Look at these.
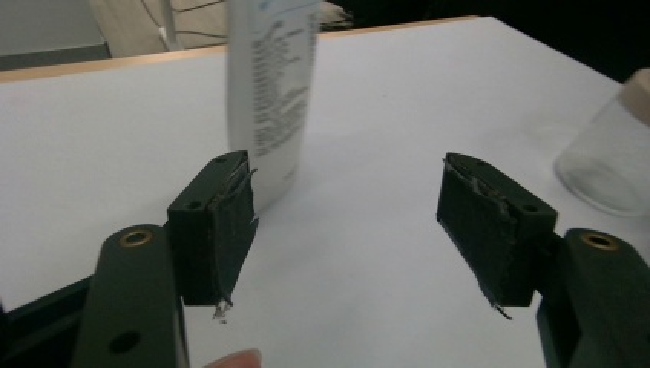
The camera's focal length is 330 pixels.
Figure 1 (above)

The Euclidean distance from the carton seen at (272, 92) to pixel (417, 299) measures 14.4 cm.
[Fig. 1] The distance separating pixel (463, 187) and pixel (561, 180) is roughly 26.4 cm.
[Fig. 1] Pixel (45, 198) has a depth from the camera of 20.5 cm.
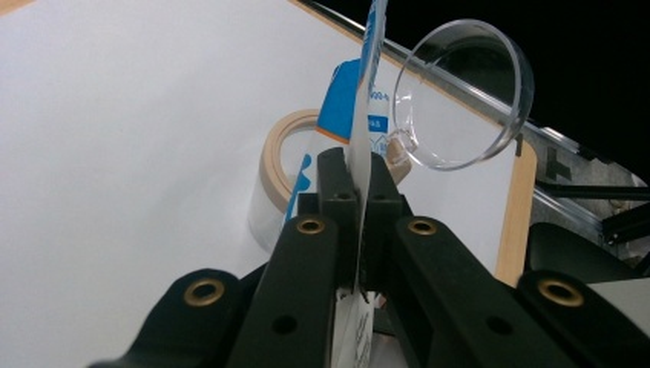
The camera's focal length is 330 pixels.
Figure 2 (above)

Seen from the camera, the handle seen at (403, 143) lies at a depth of 20.9 cm.
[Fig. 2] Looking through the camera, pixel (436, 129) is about 20.4 cm away.
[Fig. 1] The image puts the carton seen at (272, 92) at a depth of 16.9 cm.
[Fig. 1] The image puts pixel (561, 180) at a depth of 29.3 cm.
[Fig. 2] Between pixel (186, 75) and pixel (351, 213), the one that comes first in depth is pixel (351, 213).
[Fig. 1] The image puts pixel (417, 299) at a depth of 19.7 cm.
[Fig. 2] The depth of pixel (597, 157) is 147.9 cm.
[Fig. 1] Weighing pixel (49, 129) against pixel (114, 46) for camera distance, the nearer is pixel (49, 129).
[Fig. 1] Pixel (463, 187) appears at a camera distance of 9.3 cm.
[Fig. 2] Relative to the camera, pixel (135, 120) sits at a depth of 28.3 cm.
